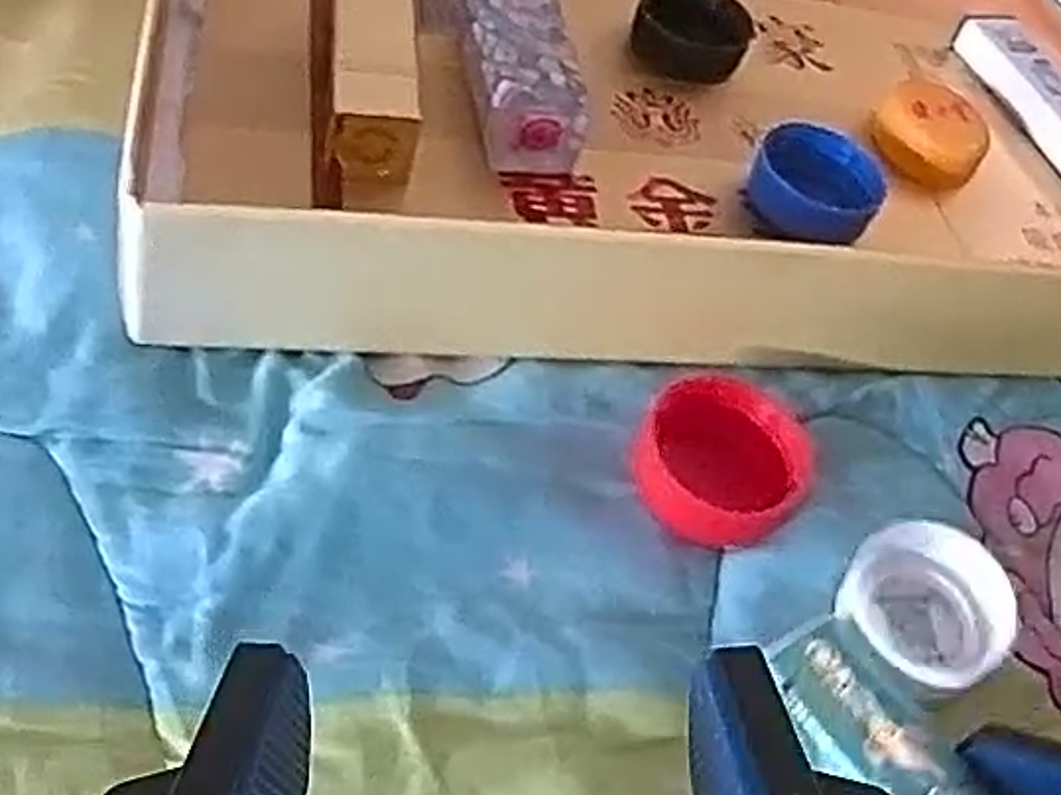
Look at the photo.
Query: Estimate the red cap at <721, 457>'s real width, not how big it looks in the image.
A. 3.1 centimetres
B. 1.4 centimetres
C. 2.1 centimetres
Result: A
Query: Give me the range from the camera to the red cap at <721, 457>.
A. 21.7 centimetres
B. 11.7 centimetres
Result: A
